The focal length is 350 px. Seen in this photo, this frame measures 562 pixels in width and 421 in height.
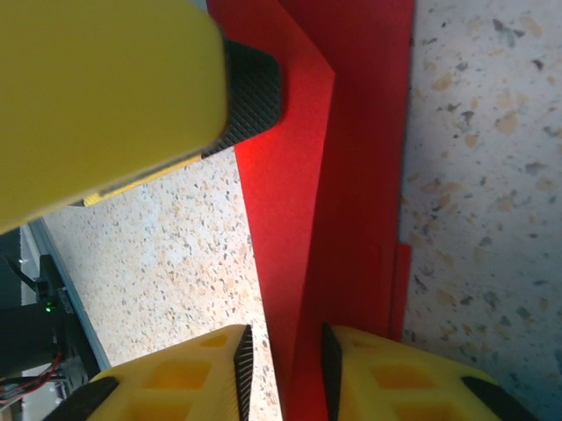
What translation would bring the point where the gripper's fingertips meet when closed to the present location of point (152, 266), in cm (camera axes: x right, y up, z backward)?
(-7.5, 0.5, -10.2)

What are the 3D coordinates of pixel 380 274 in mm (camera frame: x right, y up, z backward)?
(25, -15, -86)

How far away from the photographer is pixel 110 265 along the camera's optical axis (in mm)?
252

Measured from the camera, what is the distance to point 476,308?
0.242ft

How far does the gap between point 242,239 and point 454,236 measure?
0.254 ft

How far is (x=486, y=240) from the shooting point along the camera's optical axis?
0.072 metres

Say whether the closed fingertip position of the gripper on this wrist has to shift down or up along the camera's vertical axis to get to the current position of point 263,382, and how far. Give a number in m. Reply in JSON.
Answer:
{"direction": "down", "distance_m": 0.029}

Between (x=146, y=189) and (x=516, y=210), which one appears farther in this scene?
(x=146, y=189)

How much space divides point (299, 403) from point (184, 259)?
9.6cm

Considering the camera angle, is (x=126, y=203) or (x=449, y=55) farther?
(x=126, y=203)

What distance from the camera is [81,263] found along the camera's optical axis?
31.2cm

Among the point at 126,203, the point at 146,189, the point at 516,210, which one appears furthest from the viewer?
the point at 126,203

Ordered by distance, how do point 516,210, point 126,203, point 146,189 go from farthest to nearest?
point 126,203 → point 146,189 → point 516,210

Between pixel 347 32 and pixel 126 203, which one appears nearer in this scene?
pixel 347 32

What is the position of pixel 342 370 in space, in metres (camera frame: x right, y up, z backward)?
(0.012, -0.031, -0.067)

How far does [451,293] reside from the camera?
77 millimetres

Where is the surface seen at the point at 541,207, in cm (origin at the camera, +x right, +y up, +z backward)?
(4.9, 0.1, -6.4)

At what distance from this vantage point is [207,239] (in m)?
0.151

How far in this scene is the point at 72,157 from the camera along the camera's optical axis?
0.033m

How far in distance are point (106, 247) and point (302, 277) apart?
8.51 inches

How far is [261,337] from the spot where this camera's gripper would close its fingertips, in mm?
38

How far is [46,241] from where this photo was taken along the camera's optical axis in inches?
16.77

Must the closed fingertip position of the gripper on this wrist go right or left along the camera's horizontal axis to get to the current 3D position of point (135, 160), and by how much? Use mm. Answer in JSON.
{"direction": "left", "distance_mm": 17}

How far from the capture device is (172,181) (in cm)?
17.0

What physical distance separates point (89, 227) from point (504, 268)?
0.980 ft

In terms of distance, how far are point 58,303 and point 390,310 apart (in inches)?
14.79

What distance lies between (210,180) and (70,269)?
0.278 metres
